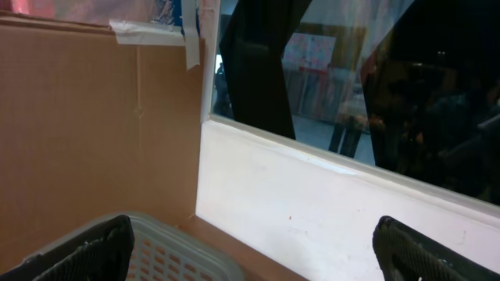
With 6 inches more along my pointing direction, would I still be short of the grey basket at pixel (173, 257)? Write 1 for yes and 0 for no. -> 1
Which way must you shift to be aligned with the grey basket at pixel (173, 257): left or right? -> Left
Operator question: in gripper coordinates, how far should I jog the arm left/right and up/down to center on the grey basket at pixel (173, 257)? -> Left: 5.5 inches, down: 12.3 inches
